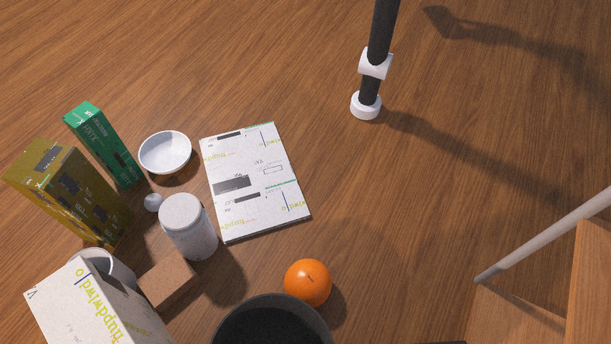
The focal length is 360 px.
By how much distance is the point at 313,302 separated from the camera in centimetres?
54.3

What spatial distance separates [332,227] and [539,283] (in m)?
0.370

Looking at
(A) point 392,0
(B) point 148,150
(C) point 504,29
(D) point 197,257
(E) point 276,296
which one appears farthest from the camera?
(C) point 504,29

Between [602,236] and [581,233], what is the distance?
21 mm

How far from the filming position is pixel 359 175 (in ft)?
2.392

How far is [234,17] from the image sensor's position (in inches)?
39.43

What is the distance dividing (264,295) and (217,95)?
1.675ft

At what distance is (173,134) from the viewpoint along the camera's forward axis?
2.437 ft

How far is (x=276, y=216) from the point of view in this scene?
0.663 meters

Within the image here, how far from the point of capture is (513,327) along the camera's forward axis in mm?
569

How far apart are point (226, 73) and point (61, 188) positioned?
1.626 feet

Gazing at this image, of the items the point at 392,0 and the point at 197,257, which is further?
the point at 197,257

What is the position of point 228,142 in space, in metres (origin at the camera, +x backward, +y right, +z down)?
(-0.752, -0.162, -0.063)

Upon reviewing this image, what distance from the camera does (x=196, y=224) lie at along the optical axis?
0.530 m

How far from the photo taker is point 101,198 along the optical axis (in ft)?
1.871

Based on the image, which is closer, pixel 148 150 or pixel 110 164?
pixel 110 164

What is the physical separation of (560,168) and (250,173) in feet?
2.118

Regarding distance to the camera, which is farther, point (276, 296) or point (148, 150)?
point (148, 150)

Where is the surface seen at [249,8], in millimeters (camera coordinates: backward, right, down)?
(-1026, -160, -470)

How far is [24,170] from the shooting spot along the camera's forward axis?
470 millimetres

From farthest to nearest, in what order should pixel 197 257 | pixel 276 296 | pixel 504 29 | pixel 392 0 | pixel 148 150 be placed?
1. pixel 504 29
2. pixel 148 150
3. pixel 197 257
4. pixel 392 0
5. pixel 276 296

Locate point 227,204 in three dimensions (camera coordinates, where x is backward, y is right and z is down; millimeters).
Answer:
(-674, -148, 61)

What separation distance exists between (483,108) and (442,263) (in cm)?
40.9
